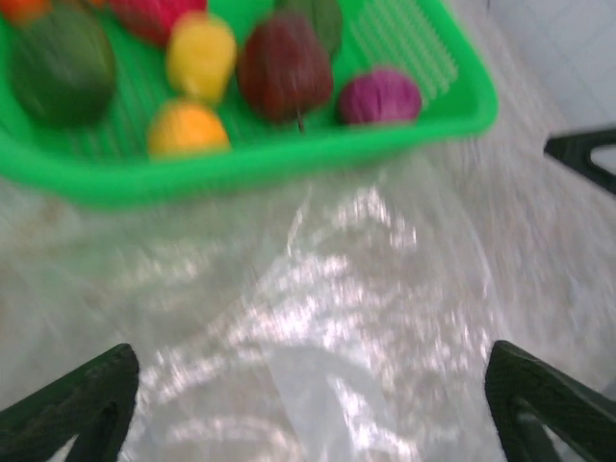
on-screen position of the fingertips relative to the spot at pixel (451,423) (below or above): above
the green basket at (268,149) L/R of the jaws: left
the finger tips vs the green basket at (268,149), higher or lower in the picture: lower
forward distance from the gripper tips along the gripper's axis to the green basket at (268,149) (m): 0.14
